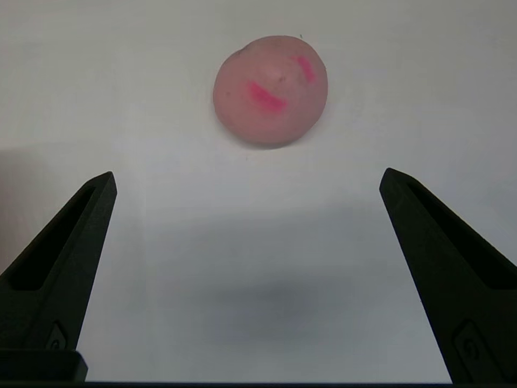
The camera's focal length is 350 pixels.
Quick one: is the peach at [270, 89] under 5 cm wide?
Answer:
No
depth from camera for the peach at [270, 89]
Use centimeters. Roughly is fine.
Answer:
Estimated at 19 cm.
